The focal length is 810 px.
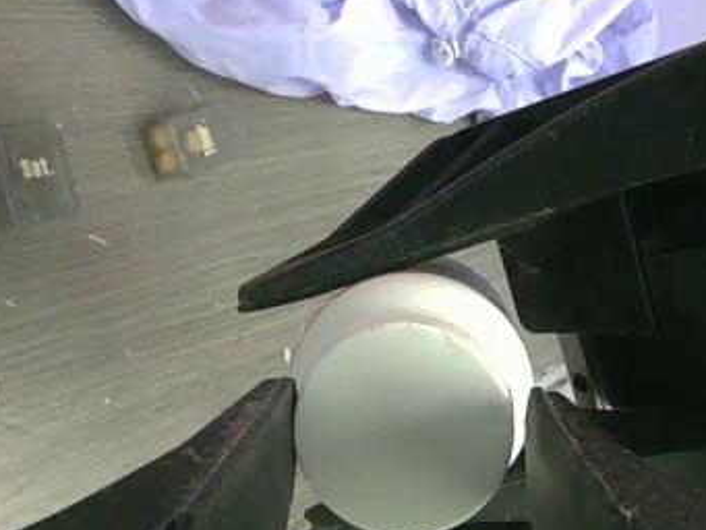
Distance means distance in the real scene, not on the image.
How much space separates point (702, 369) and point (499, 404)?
0.225ft

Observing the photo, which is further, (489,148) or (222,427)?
(489,148)

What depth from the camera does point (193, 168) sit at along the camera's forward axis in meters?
0.39

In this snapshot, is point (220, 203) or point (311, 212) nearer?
point (220, 203)

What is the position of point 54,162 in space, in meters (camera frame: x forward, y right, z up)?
(0.328, -0.115, 0.039)

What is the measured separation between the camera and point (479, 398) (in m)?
0.14

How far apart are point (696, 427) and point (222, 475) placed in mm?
117

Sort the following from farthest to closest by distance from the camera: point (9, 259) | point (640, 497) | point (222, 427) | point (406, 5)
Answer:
point (406, 5)
point (9, 259)
point (222, 427)
point (640, 497)

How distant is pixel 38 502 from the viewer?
331 millimetres

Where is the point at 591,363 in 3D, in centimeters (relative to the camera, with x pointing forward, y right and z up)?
(21.2, 6.4, -2.6)

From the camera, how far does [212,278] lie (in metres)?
0.41

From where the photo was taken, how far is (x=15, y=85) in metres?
0.34

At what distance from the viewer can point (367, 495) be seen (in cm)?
14.1

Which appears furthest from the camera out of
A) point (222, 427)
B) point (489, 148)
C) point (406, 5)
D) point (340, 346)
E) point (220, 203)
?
point (406, 5)

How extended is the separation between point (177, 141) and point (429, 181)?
202mm

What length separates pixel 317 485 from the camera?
0.466ft

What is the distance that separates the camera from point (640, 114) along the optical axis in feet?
0.49

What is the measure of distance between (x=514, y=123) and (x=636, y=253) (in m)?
0.04

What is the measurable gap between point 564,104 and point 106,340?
0.810ft

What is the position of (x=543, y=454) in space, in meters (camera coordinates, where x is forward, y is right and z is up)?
(0.126, 0.030, -0.030)

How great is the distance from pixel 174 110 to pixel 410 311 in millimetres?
283

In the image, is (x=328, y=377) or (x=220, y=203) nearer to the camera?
(x=328, y=377)

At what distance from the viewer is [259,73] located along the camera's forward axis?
1.359 ft
